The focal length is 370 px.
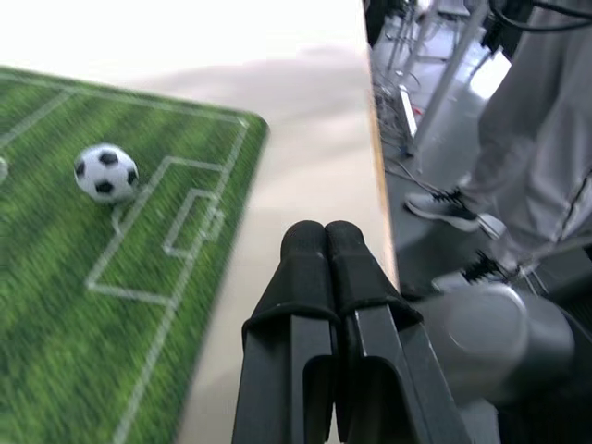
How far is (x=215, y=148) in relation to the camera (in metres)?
0.20

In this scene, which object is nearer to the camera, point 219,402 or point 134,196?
point 219,402

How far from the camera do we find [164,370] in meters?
0.11

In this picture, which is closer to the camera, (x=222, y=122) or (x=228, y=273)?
(x=228, y=273)

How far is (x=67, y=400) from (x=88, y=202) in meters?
0.09

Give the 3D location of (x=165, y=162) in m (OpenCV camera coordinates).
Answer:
(-0.067, -0.031, 0.186)

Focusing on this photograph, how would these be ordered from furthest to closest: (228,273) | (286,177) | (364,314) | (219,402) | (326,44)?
(326,44)
(286,177)
(228,273)
(219,402)
(364,314)

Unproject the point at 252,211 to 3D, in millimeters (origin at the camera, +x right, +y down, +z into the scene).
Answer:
(-20, -5, 167)

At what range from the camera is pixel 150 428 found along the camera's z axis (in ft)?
0.33

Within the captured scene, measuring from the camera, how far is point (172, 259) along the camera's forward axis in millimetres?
141

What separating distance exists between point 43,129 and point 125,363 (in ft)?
0.51

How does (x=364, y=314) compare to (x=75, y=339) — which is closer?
(x=364, y=314)

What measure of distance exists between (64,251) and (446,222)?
122.5 centimetres

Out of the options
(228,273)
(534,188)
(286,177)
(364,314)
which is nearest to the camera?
(364,314)

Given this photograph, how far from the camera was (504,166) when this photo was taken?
1.00 m

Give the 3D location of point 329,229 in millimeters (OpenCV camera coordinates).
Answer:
(9, 2, 100)

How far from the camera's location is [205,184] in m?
0.18

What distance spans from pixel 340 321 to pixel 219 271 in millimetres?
83

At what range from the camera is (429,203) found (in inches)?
47.49

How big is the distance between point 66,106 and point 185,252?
0.470 ft

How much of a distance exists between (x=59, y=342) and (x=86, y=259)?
34 millimetres

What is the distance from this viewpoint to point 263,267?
0.473 feet

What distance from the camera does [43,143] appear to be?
18.8 cm
